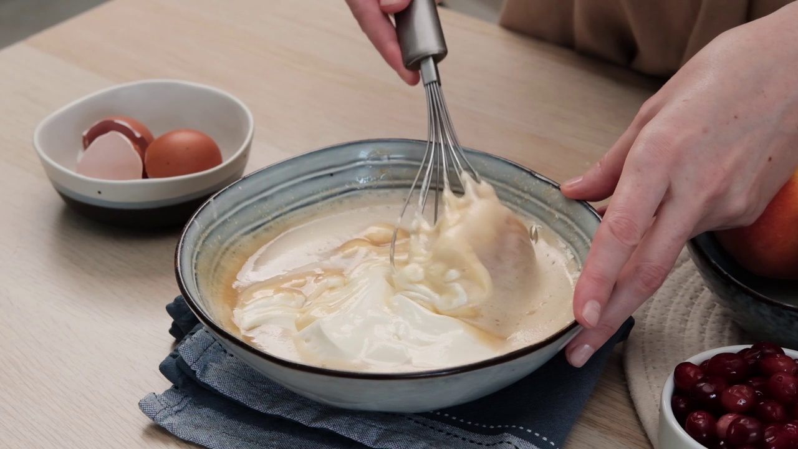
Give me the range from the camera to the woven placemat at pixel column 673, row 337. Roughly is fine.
approx. 71cm
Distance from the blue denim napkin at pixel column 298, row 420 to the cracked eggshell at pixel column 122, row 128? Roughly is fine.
approx. 29cm
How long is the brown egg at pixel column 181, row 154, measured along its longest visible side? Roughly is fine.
approx. 5cm
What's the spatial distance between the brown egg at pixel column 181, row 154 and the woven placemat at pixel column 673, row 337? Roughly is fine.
approx. 34cm
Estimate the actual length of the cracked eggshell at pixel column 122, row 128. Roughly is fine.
approx. 5cm
